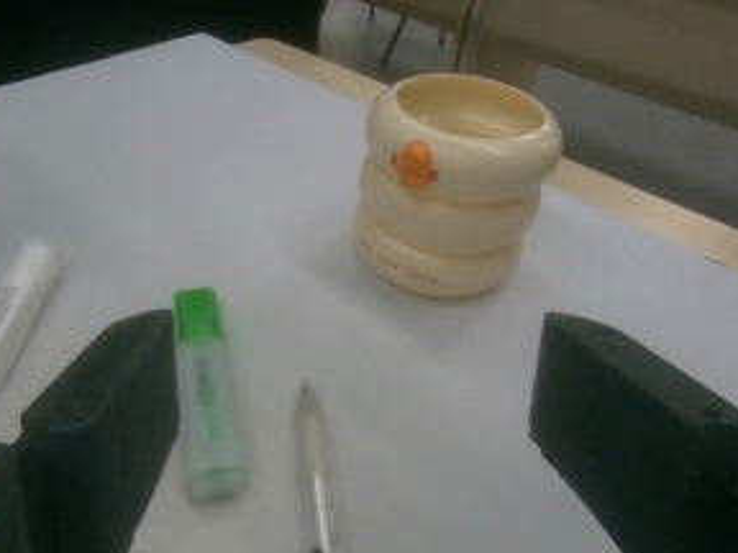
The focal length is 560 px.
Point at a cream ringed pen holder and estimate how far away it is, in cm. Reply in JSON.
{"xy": [459, 180], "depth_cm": 26.6}
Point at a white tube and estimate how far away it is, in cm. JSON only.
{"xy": [3, 313], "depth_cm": 27.1}
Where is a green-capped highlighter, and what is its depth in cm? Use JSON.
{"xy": [211, 385], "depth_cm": 25.4}
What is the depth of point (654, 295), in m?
0.340
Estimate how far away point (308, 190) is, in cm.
40.3
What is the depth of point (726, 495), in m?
0.068
